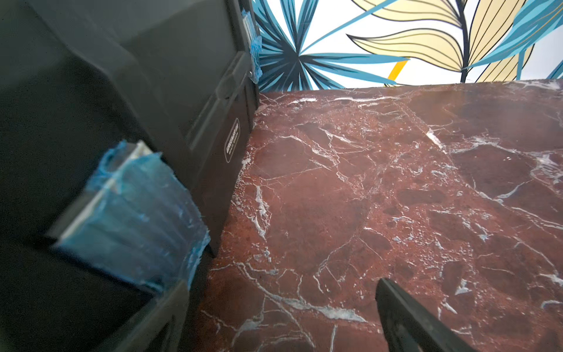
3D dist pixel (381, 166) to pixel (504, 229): 12.5 centimetres
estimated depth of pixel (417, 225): 20.1 centimetres
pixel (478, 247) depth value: 18.4 centimetres
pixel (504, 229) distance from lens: 19.4 centimetres
